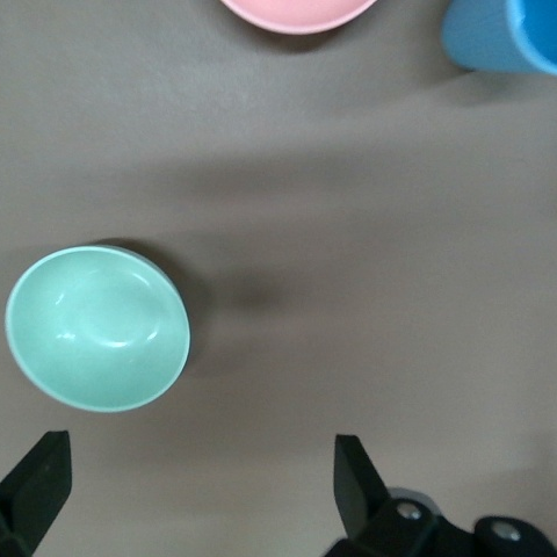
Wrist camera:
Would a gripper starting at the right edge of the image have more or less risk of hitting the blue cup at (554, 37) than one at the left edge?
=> more
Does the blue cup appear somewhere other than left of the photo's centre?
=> yes
